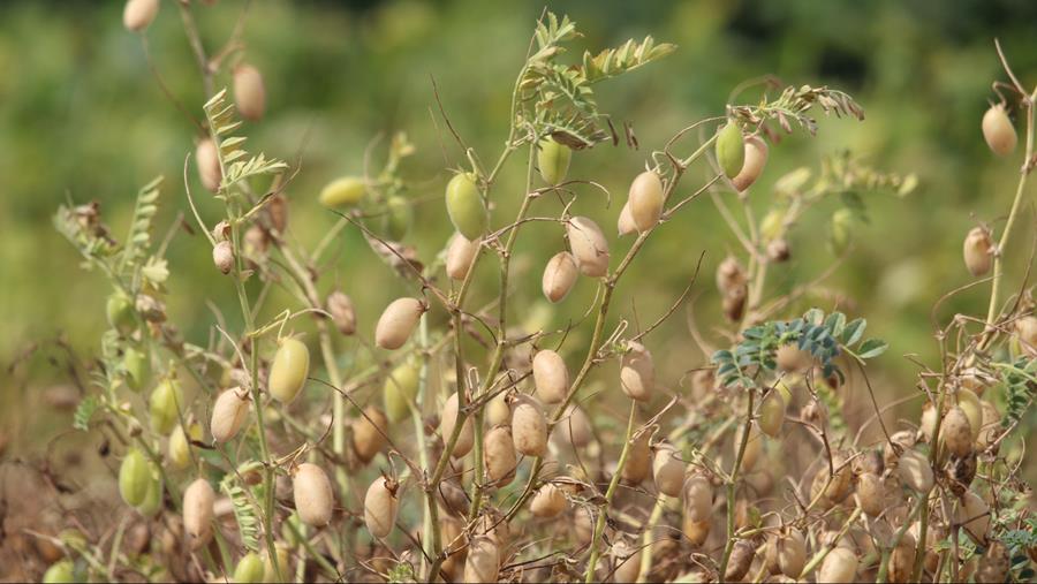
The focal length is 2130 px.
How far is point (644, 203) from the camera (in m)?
0.64
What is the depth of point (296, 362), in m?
0.65
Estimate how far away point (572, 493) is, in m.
0.68
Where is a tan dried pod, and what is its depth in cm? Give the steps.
Location: (198, 513)
Edges: (197, 548), (199, 478)
Size in the image = √((199 - 197)² + (548 - 478)²) = 70 px
Actual size ≈ 2.3 cm
Distance from the camera = focal length · actual size / size in the image = 2130 · 2.3 / 70 = 70.0 cm
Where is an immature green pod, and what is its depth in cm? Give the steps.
Location: (288, 370)
Edges: (281, 402), (296, 339)
Size in the image = √((296 - 281)² + (402 - 339)²) = 65 px
Actual size ≈ 2.0 cm
Distance from the camera = focal length · actual size / size in the image = 2130 · 2.0 / 65 = 65.5 cm
